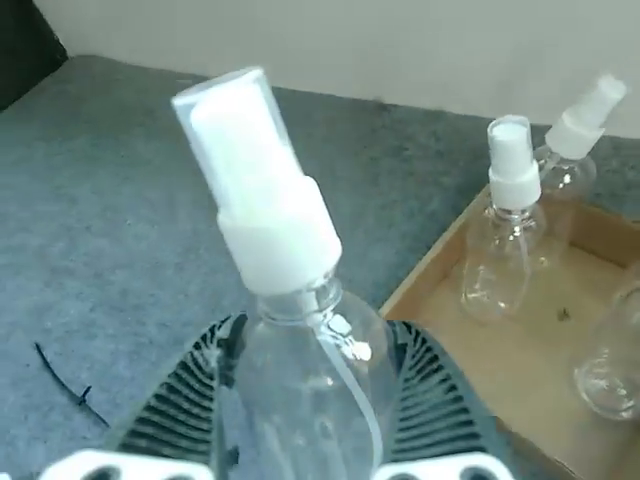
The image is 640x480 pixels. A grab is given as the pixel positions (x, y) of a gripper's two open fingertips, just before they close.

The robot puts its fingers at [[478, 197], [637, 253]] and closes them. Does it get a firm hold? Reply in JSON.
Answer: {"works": false, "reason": "slips"}

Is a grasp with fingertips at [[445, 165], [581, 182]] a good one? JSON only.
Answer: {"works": true}

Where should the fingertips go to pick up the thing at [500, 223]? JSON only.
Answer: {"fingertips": [[446, 148], [583, 216]]}

